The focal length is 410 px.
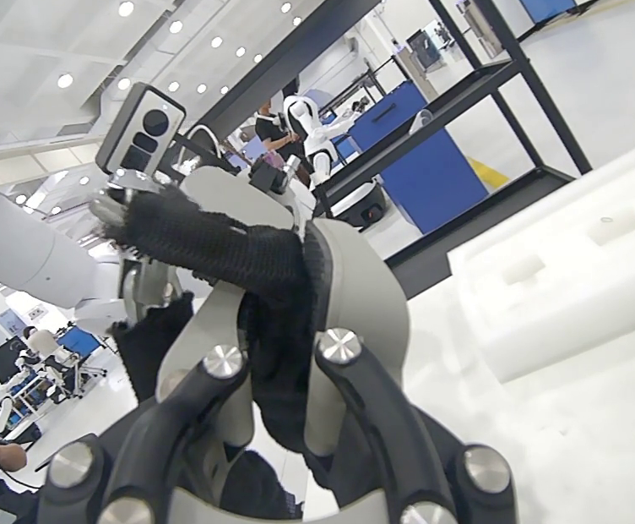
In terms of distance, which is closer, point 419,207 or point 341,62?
point 419,207

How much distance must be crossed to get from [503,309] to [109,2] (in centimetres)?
589.0

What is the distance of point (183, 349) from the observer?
3.76 inches

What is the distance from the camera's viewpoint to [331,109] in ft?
12.02

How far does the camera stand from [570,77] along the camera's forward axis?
10.546 feet

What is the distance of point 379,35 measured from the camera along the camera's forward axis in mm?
4671

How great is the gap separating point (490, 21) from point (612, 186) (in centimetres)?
48.2

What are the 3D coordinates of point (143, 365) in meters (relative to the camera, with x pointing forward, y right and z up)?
(0.257, -0.116, -0.068)

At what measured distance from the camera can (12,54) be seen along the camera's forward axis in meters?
4.19

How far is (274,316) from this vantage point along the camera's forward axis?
4.43 inches

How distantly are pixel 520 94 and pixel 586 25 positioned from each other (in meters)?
1.79

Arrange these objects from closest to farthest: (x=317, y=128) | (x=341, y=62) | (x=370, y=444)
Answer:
1. (x=370, y=444)
2. (x=317, y=128)
3. (x=341, y=62)

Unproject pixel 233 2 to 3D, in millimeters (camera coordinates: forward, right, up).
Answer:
(5733, -1285, 3837)

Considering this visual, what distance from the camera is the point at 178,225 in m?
0.11

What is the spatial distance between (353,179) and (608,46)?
3.56m

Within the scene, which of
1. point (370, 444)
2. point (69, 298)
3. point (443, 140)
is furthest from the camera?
point (443, 140)

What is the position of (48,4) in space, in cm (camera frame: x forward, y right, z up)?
(396.5, -291.4, 277.1)

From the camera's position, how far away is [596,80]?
8.986 ft

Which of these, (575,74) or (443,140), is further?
(575,74)

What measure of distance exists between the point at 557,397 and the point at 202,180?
315mm

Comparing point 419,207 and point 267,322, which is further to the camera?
point 419,207

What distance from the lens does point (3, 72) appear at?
4.33 meters

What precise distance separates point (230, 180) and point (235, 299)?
0.13 m
